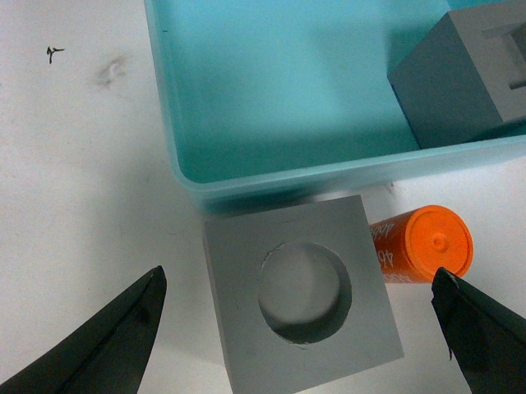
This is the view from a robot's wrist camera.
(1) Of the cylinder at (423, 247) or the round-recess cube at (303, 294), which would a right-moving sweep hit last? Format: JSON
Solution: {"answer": "the cylinder"}
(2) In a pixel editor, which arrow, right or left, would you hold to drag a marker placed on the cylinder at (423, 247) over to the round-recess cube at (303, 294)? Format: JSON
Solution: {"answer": "left"}
